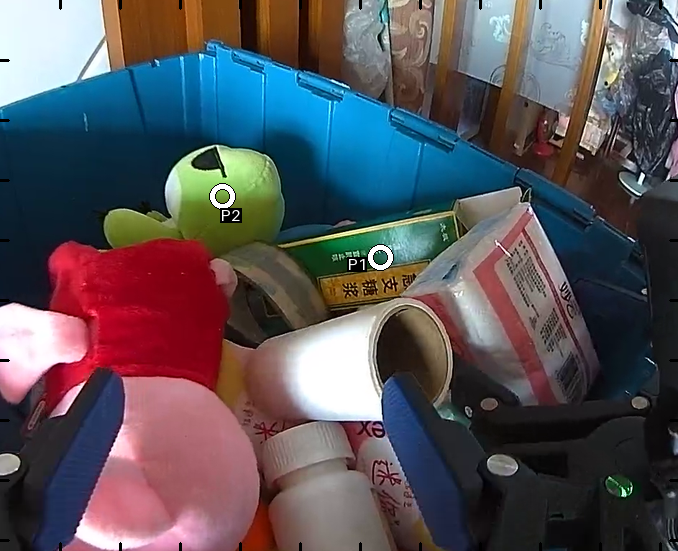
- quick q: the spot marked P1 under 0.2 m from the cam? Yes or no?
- No
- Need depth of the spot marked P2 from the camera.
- Roughly 0.312 m
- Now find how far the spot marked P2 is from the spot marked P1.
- Roughly 0.123 m
